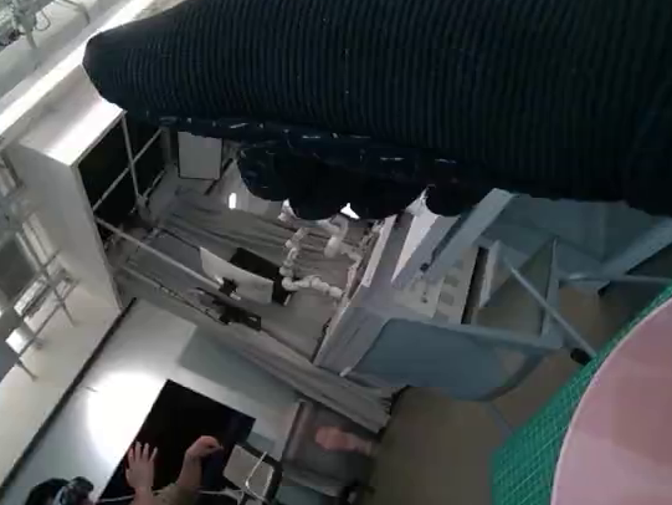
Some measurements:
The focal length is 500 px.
Give me the range from the camera to the spot at x=611, y=93. In metres, please.
=> 0.062 meters
Give me the range from the camera to the glove near x=445, y=81. In metres, please.
=> 0.069 meters
What's the distance from my viewpoint to the spot at x=348, y=42, in metres?
=> 0.071 meters
Compute the depth of the spot at x=178, y=76 in camera coordinates. In metres, please.
=> 0.081 meters
What distance is the spot at x=591, y=129 from the camera at, in metres?
=> 0.064 meters
How distant is the spot at x=162, y=26 from the glove near x=445, y=81, in metres?
=> 0.048 meters
Along the viewing direction, how far away is the spot at x=486, y=42, in metres?
=> 0.066 meters
How far is the spot at x=162, y=26 from where the picture was taken, in metres?
=> 0.082 meters
